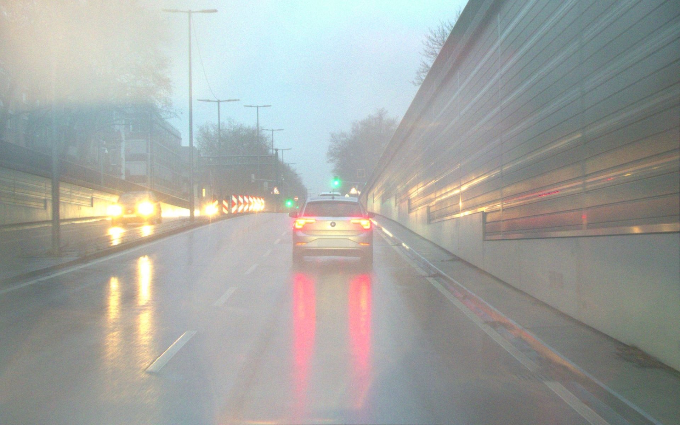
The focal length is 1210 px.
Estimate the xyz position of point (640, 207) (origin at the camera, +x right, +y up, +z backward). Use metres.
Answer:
(2.65, 0.01, -10.65)

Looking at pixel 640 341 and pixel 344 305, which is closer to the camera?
pixel 640 341

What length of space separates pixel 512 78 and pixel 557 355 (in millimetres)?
8103

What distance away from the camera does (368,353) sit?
2436 cm

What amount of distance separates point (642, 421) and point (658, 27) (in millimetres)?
3557

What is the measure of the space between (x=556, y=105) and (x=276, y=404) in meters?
7.04

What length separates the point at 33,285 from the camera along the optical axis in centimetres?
1921

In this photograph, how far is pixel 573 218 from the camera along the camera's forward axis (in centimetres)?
1357

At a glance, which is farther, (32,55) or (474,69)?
(32,55)

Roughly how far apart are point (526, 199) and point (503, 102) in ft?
8.80

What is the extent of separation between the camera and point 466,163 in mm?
25412

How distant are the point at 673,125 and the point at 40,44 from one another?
62.4m

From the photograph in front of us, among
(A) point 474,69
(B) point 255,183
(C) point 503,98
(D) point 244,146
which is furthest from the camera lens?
(B) point 255,183

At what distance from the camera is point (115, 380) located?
33.3ft

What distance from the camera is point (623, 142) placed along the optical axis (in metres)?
11.3

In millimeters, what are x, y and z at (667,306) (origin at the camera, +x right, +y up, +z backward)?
(2638, -778, -9711)

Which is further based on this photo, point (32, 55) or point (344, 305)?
point (32, 55)

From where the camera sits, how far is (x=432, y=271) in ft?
79.4

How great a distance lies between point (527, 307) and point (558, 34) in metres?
3.39

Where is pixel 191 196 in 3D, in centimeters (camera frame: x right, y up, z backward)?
(-777, 60, -6438)

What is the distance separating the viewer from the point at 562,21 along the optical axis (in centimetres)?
1440

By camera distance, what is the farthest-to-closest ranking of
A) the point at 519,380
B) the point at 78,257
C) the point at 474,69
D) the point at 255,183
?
1. the point at 255,183
2. the point at 78,257
3. the point at 474,69
4. the point at 519,380

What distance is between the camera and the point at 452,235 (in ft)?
93.4
